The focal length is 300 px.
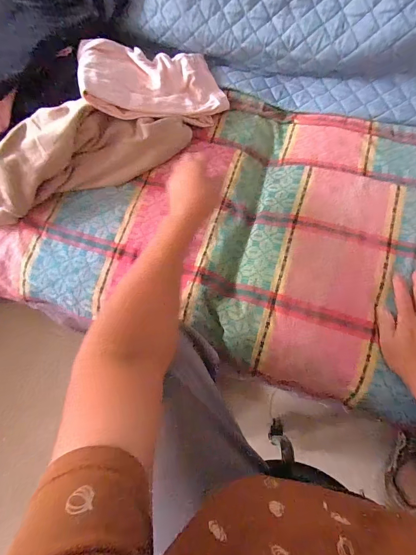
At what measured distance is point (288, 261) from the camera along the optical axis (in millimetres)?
544

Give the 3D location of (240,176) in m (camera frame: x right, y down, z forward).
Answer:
(0.069, -0.211, 0.630)

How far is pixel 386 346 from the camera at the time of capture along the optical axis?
48.2 centimetres

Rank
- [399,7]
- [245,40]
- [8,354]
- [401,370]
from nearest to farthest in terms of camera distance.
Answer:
[401,370] < [399,7] < [245,40] < [8,354]

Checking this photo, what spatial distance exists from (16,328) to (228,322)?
95.5cm

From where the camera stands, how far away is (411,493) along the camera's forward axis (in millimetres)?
631

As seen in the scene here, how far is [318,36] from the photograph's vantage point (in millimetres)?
594

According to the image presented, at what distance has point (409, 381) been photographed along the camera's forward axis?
450mm

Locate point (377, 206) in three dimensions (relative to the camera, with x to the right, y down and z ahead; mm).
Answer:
(317, -133, 564)

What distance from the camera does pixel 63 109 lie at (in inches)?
22.10

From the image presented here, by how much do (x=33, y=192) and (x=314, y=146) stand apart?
568 millimetres

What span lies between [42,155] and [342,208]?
560mm

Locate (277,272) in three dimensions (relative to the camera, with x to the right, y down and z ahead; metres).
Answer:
(0.124, -0.008, 0.539)

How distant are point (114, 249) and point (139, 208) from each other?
0.312 feet

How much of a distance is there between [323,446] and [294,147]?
0.743 meters

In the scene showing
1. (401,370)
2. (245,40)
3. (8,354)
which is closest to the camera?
(401,370)

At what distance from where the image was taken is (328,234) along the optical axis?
21.84 inches

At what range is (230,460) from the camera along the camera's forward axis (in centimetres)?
42.2

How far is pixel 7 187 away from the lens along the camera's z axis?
55.3cm

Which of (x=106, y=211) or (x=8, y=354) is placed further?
(x=8, y=354)

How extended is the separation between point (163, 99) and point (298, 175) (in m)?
0.316

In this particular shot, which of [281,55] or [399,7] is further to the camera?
[281,55]
